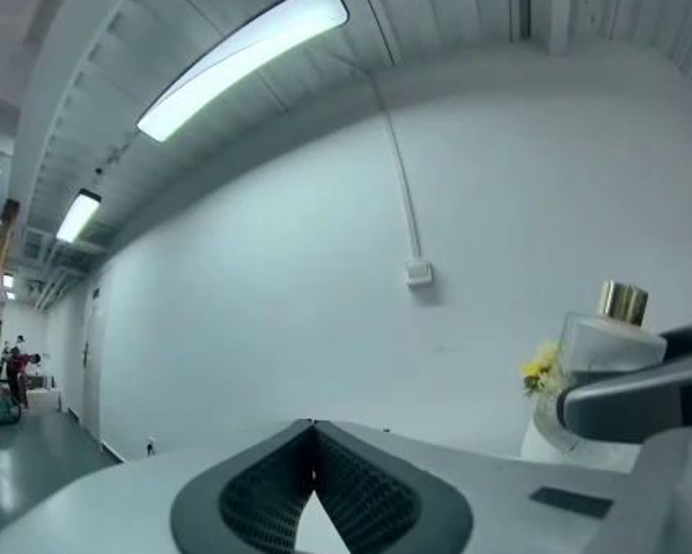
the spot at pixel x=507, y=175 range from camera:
846 mm
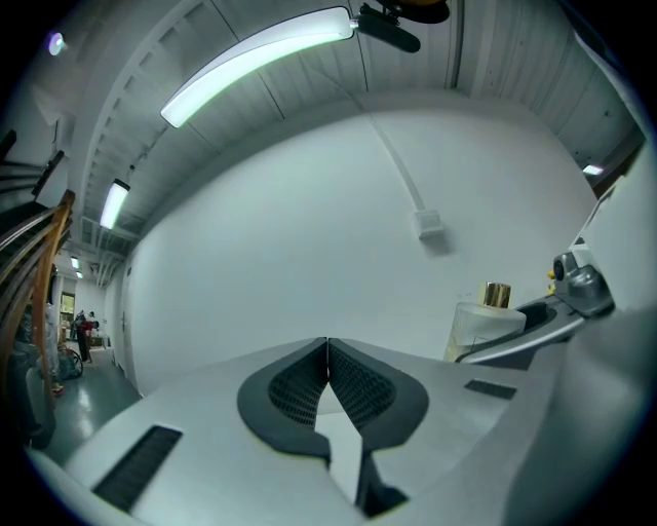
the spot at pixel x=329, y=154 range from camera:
717 mm
